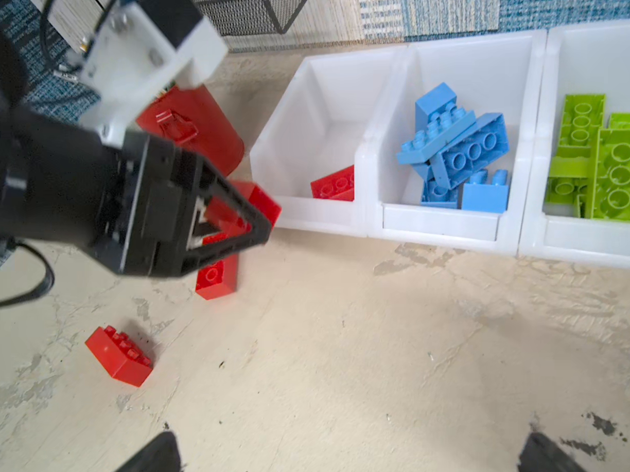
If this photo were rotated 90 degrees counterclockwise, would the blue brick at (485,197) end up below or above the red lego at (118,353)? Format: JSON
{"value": "above"}
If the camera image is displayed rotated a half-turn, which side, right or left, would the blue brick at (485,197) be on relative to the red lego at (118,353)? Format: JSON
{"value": "left"}
